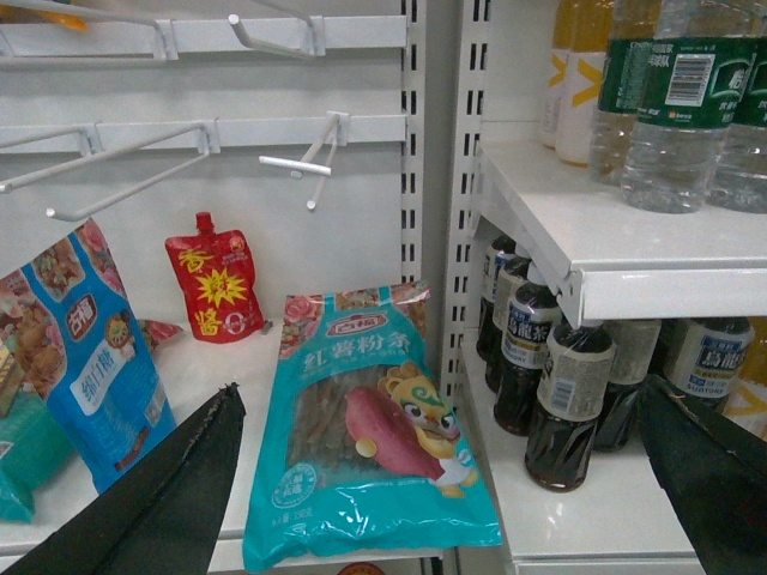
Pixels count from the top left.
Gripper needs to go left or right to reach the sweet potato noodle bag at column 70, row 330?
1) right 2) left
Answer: 2
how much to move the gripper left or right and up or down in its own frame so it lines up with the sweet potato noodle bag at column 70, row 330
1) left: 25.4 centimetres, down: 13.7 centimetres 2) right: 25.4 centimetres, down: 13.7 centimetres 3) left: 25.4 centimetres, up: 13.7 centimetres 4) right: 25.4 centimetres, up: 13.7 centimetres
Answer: 1
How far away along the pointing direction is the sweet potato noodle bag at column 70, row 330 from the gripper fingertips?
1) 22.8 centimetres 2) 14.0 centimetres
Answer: 1
